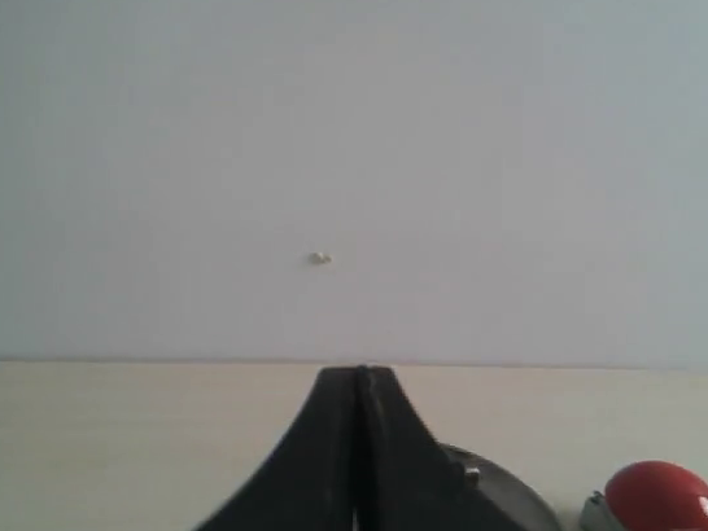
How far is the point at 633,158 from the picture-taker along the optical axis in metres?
0.684

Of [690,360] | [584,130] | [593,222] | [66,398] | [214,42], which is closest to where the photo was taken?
[214,42]

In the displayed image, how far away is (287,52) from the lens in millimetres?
554

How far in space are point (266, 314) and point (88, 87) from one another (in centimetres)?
27.3

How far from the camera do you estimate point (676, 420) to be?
0.715 meters

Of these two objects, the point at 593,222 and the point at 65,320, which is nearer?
the point at 65,320

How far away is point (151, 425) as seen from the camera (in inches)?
22.37

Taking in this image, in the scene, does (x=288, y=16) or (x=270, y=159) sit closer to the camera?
(x=288, y=16)

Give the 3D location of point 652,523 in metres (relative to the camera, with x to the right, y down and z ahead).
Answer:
(0.218, 0.188, 0.477)

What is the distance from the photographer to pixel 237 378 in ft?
2.142

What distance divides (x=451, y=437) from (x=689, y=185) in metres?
0.389

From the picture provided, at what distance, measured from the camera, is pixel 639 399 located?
2.443 ft

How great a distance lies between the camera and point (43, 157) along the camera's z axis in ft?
1.800

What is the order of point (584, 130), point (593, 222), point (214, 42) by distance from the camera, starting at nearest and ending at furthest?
point (214, 42)
point (584, 130)
point (593, 222)

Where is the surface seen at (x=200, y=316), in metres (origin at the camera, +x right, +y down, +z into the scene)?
(-0.156, 0.052, 0.650)

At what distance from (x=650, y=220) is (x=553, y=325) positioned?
161 millimetres

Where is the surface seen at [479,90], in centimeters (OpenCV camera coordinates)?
(12.0, -16.9, 61.0)

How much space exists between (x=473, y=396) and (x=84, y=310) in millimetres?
407

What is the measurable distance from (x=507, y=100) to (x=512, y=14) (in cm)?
7.9

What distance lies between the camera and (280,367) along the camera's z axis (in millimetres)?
686

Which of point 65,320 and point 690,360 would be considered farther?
point 690,360

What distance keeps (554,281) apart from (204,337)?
15.44 inches

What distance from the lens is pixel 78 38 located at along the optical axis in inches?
20.20
